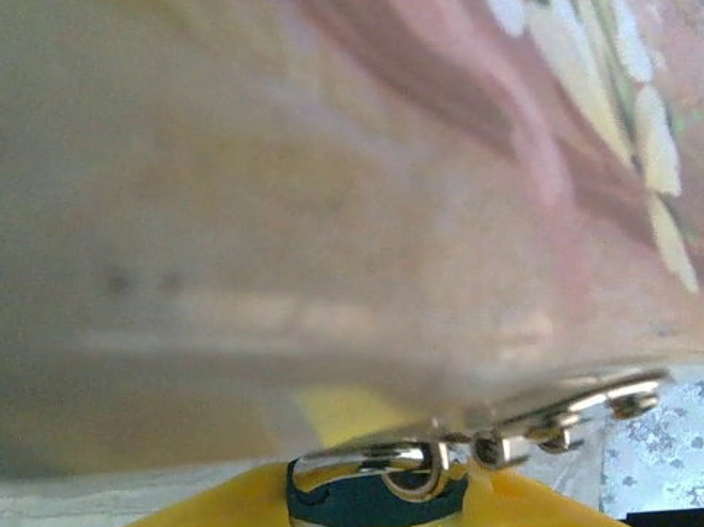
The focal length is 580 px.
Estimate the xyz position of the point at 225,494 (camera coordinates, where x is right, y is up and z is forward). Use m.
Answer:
(-0.017, -0.032, 0.078)

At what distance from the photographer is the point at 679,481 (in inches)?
23.15

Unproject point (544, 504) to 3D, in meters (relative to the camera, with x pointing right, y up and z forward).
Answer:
(0.025, -0.031, 0.073)

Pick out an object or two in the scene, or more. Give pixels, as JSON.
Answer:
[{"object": "pink illustrated box", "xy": [371, 149]}, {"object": "padlock", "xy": [371, 497]}]

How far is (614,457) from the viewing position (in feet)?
2.07

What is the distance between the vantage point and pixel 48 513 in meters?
0.15

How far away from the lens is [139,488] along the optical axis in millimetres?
169

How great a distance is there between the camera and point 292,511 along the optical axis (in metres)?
0.08

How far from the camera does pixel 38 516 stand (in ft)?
0.48

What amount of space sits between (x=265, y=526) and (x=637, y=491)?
2.195 feet

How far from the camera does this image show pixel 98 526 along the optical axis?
0.525 feet

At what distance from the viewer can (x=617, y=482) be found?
62.7 centimetres

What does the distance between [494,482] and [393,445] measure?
0.105 feet
